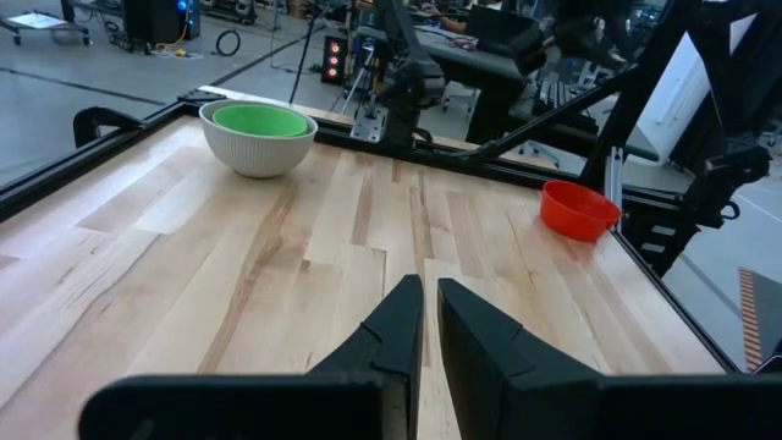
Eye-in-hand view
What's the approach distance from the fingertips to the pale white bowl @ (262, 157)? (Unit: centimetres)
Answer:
38.7 centimeters
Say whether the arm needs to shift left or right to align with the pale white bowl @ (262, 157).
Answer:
Left
